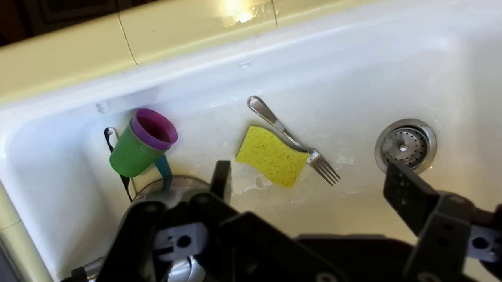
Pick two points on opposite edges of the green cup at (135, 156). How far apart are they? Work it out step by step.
Real size ≈ 6.1 cm
Opposite edges: (117, 142), (148, 166)
Size in the image = √((148 - 117)² + (166 - 142)²) = 39 px
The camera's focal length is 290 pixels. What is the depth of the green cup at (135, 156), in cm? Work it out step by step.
Distance = focal length · real size / size in the image = 290 · 6.1 / 39 = 45.4 cm
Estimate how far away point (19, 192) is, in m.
0.382
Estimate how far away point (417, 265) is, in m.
0.073
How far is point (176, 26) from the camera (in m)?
0.291
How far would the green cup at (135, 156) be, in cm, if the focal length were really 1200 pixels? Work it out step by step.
Distance = focal length · real size / size in the image = 1200 · 6.1 / 39 = 187.7 cm
